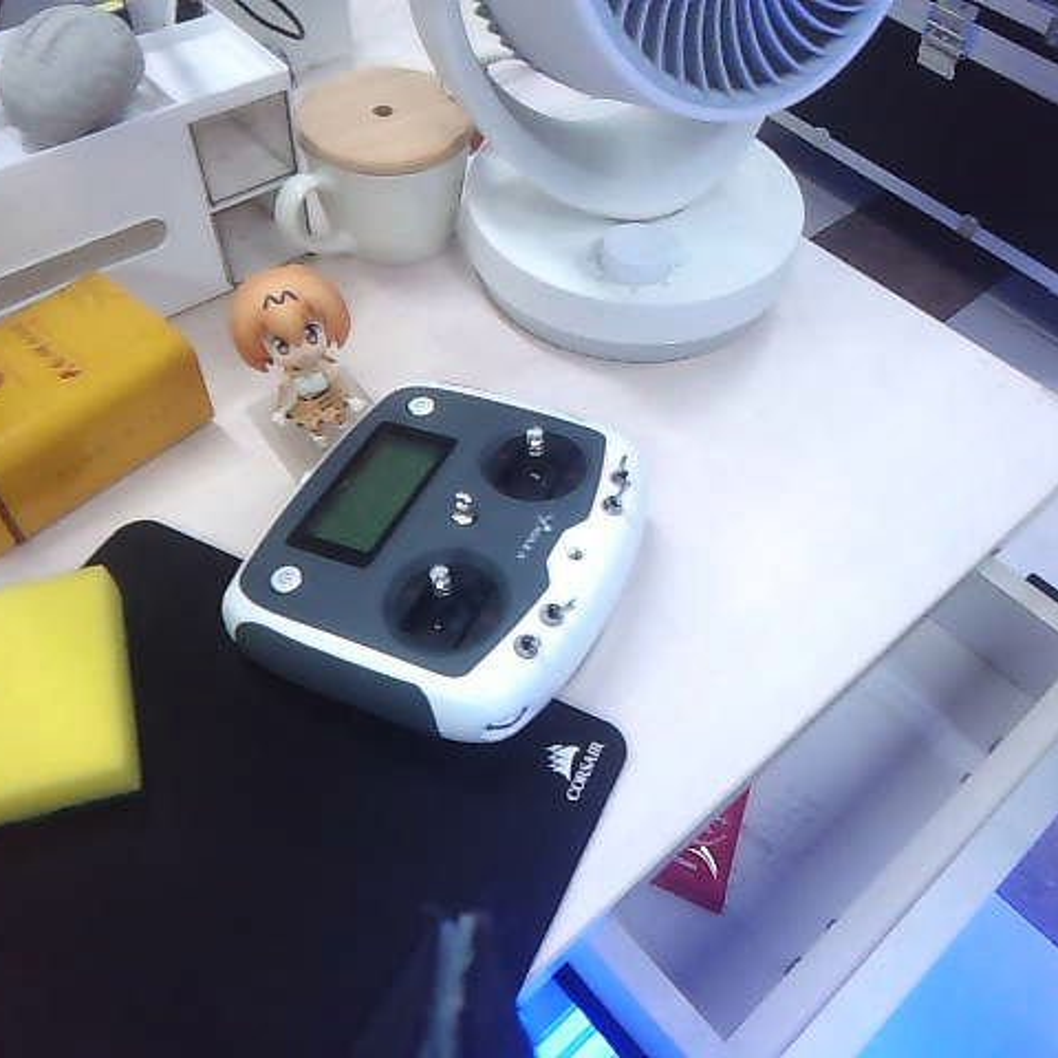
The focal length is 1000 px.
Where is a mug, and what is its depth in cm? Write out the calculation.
Pixel: (384, 219)
Endpoints: (276, 216), (457, 205)
Apparent size = √((457 - 276)² + (216 - 205)²) = 181 px
Actual size ≈ 10.9 cm
Depth = focal length · actual size / apparent size = 1000 · 10.9 / 181 = 60.2 cm
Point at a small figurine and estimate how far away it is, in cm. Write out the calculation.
Pixel: (292, 320)
Endpoints: (261, 271), (344, 427)
Apparent size = √((344 - 261)² + (427 - 271)²) = 177 px
Actual size ≈ 8.5 cm
Depth = focal length · actual size / apparent size = 1000 · 8.5 / 177 = 48.0 cm
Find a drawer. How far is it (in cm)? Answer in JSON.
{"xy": [898, 810], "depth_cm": 60.2}
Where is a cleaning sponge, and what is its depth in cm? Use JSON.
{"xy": [36, 726], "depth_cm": 39.7}
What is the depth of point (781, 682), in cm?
46.5
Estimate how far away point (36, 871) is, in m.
0.393
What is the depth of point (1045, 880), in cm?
119.9
